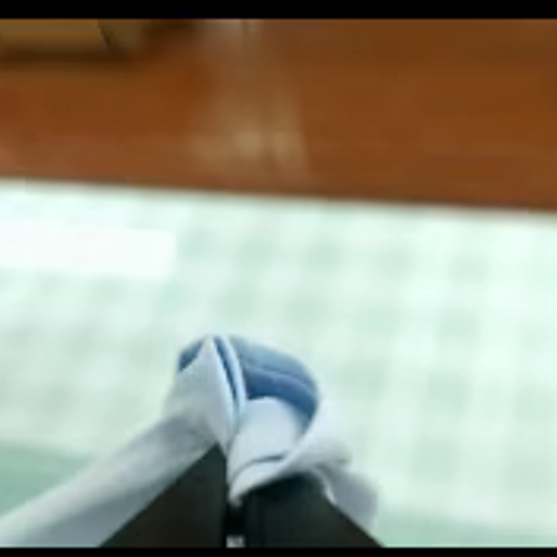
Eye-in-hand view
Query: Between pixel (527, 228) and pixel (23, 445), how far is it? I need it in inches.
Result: 21.8in
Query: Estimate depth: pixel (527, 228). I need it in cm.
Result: 75.8cm
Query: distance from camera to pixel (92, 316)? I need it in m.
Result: 0.768m
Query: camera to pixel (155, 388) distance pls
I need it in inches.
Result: 27.8in
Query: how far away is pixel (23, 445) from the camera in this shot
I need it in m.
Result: 0.693m
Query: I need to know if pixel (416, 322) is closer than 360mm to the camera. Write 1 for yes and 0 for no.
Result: 0
